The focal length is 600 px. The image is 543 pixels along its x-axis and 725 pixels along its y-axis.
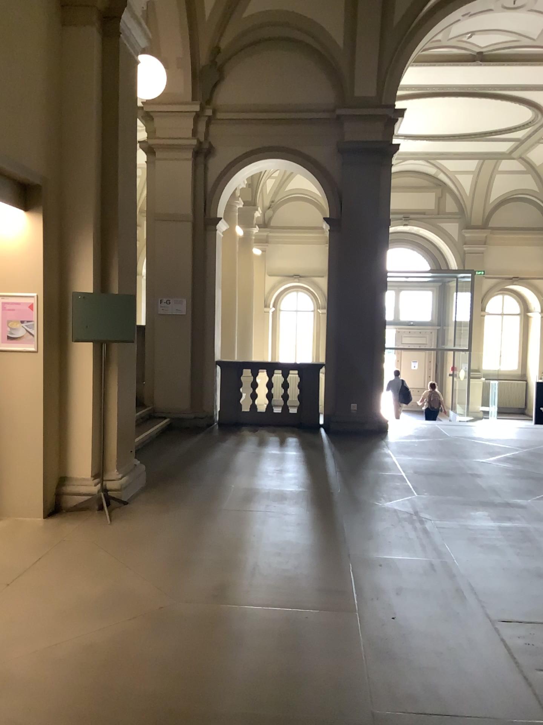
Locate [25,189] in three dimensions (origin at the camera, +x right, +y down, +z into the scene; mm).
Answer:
(-1877, -1261, 4621)

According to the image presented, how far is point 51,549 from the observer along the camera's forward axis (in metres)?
4.12

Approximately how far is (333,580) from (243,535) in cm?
97

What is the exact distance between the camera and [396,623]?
3.19m

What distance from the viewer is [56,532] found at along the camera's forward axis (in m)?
4.49

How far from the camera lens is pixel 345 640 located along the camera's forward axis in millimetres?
3012

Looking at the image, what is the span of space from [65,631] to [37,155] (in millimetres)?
3493

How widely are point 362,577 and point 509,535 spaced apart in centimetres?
147

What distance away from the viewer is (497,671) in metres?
2.78

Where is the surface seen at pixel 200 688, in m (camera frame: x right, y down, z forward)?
(-0.30, 1.42, 2.57)

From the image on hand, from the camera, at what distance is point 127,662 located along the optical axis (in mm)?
2764

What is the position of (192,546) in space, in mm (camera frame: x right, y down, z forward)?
(-546, 1342, 4219)

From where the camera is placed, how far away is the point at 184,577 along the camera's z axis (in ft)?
12.1

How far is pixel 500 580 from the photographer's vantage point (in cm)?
375

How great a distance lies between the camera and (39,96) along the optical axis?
4730 millimetres
